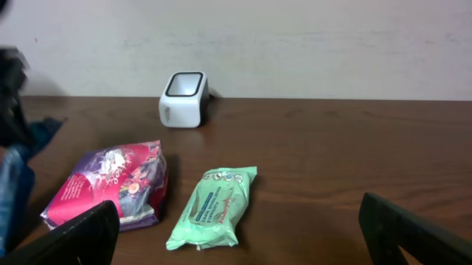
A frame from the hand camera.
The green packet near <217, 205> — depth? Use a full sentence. Looking through the camera, the green packet near <217, 205> is about 28.0 cm away.
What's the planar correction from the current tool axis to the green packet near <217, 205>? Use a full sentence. Aligning the claw with the green packet near <217, 205> in the end effector's frame takes 2.0 cm to the left and 12.4 cm down.
